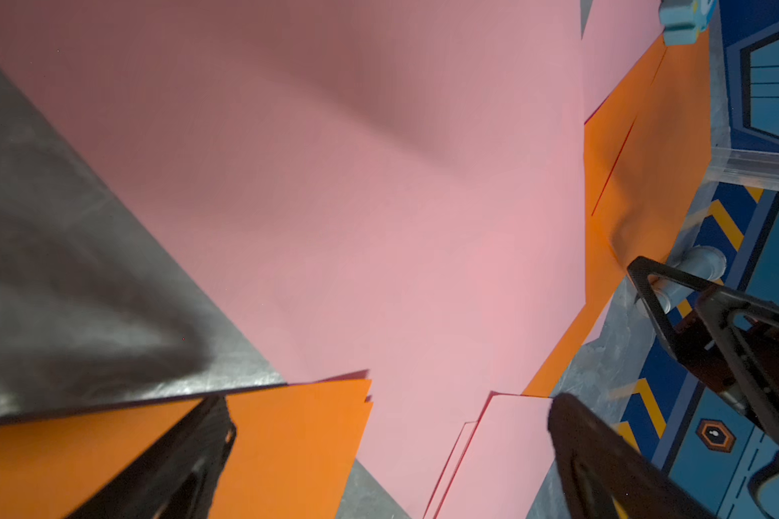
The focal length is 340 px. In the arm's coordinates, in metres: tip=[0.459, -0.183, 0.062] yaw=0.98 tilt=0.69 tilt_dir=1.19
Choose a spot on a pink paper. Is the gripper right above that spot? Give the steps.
Pink paper: pixel (317, 94)
Spot straight below the gripper: (320, 334)
Offset right in the image: about 0.004 m
Offset up in the image: about 0.080 m
Image right, in the arm's axes = (cos(yaw), sin(yaw)) = (cos(0.98), sin(0.98)) = (0.557, 0.830)
Image up, in the arm's axes = (-sin(yaw), cos(yaw)) = (-0.830, 0.557)
Move = offset right * image right + offset up * image up = 0.004 * (0.557, 0.830) + 0.080 * (-0.830, 0.557) = (-0.064, 0.048) m
New position = tip + move = (0.459, -0.183) + (-0.064, 0.048) = (0.395, -0.135) m
Distance to move = sqrt((-0.064)^2 + 0.048^2) = 0.080 m
Lined up (within 0.02 m)? 0.080 >= 0.02, so no
